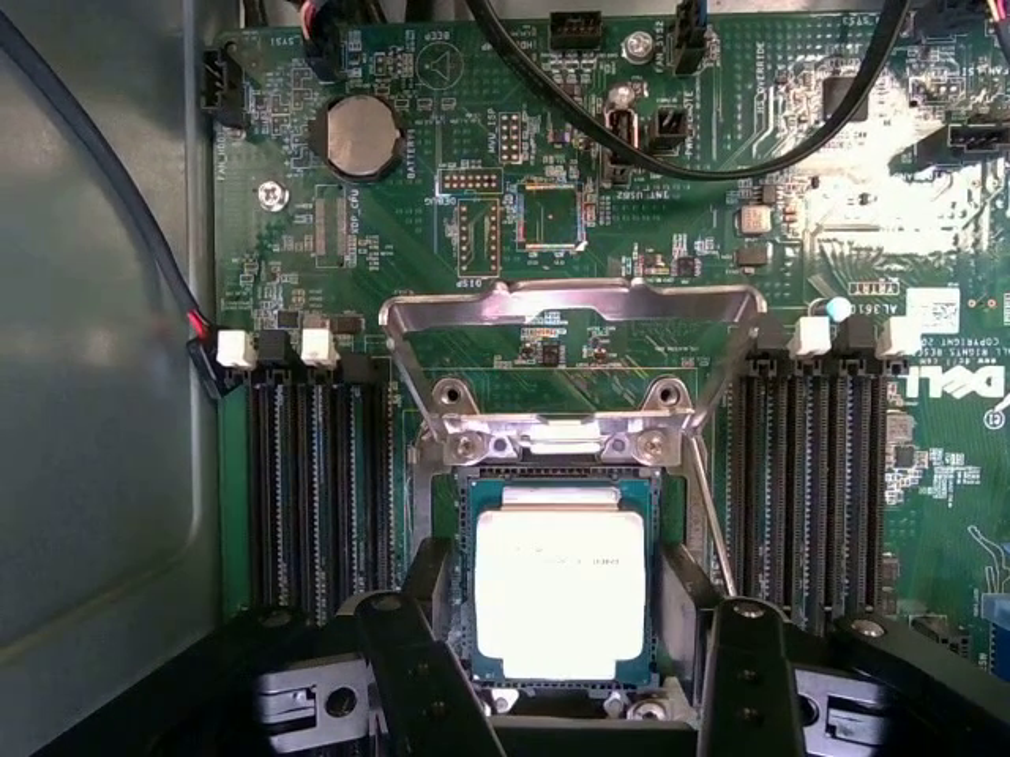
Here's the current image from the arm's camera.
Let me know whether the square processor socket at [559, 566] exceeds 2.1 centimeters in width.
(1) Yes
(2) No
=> 1
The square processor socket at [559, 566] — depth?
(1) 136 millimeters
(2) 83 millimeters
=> 1
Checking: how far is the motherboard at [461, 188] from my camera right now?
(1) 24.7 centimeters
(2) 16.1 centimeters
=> 2
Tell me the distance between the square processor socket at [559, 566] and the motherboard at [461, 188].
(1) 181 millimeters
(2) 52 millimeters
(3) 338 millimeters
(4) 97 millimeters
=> 4
